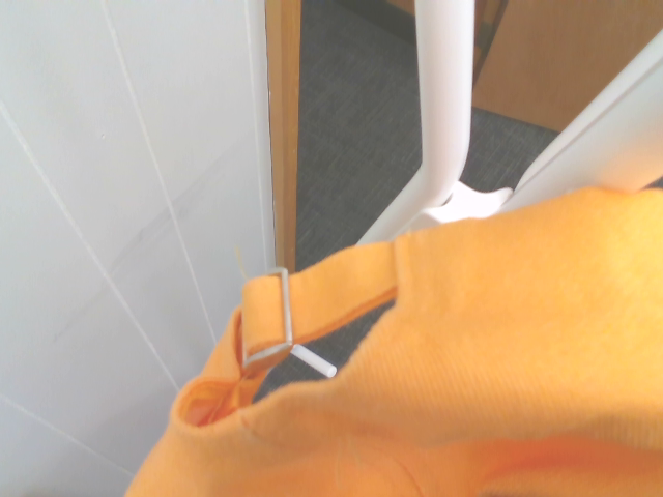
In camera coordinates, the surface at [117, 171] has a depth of 1.9 feet.
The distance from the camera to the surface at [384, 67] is 5.8 feet.
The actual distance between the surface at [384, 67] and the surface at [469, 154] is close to 1.2 feet.
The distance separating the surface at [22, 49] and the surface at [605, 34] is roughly 4.4 feet.
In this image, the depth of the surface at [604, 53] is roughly 4.8 feet.
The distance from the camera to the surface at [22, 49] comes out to 1.3 feet.
